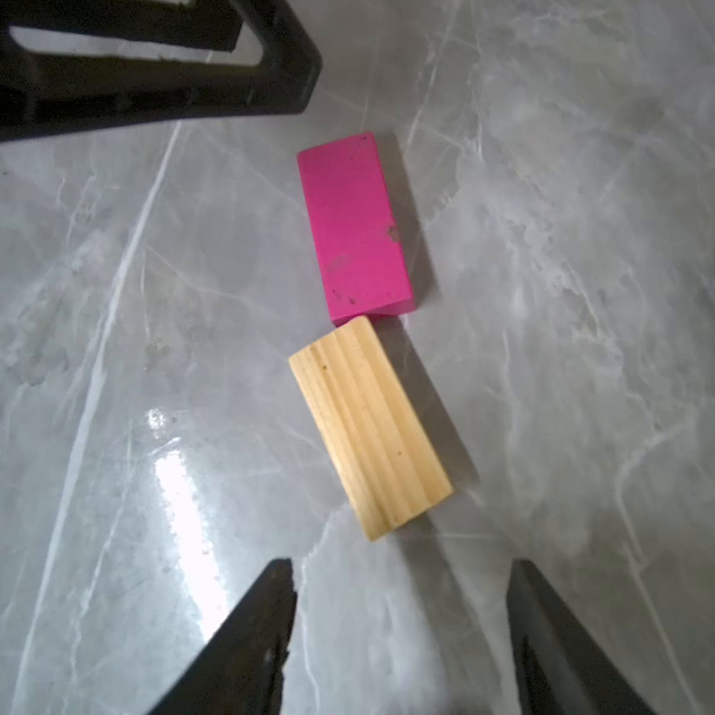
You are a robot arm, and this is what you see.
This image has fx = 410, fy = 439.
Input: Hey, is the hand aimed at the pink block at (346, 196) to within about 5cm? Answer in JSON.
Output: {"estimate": false}
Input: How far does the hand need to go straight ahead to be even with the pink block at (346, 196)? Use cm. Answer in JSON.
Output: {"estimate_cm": 8.5}
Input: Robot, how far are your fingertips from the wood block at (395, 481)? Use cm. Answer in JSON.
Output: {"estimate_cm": 3.1}
